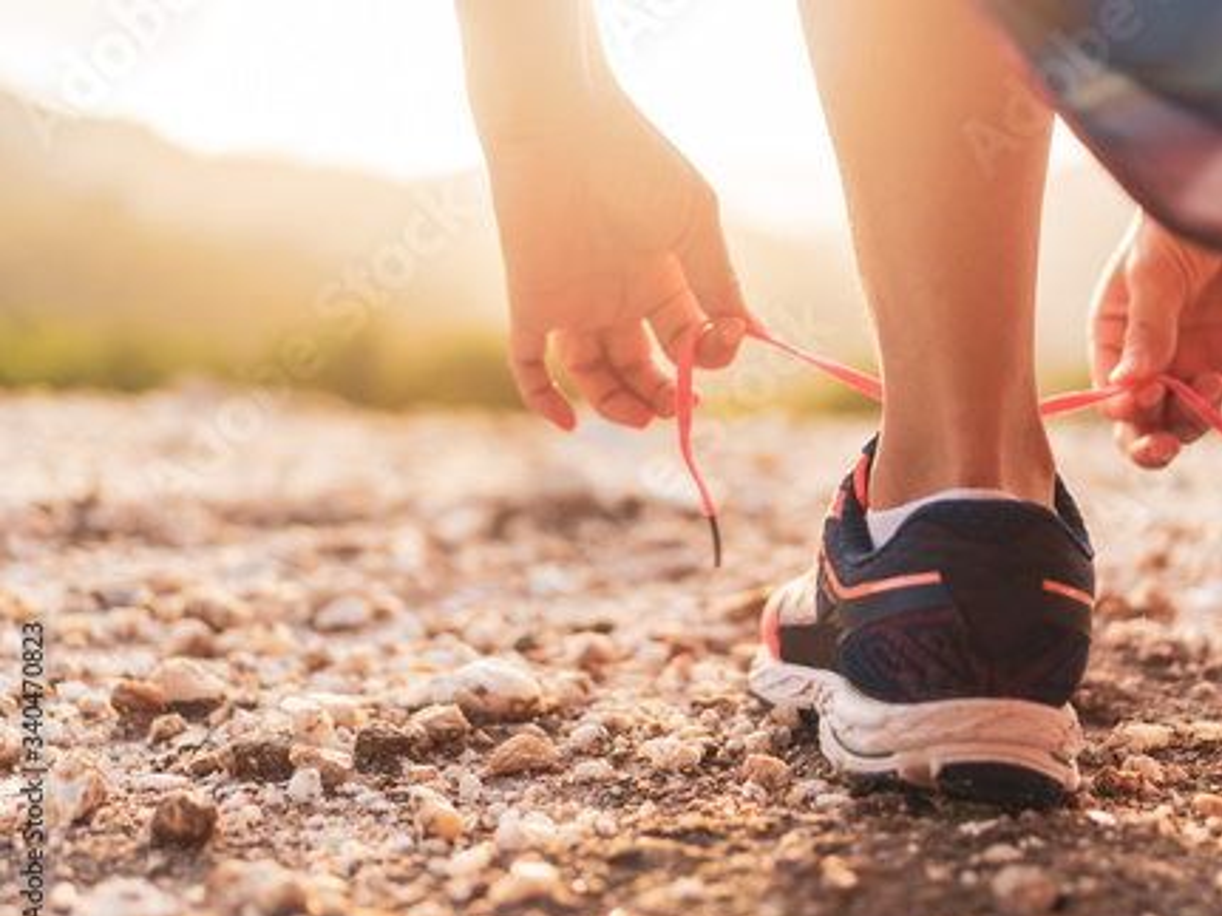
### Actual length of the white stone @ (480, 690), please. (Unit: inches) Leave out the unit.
2.0

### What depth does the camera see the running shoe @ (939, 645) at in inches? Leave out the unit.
21.5

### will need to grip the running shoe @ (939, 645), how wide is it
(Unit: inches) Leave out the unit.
3.9

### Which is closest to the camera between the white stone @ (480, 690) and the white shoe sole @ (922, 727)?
white shoe sole

